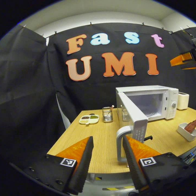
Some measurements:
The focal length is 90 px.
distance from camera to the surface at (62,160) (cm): 6.5
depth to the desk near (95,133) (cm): 48.1
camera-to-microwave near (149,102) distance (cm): 62.3
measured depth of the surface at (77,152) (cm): 8.9
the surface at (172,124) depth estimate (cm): 38.7
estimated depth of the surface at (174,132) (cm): 31.0
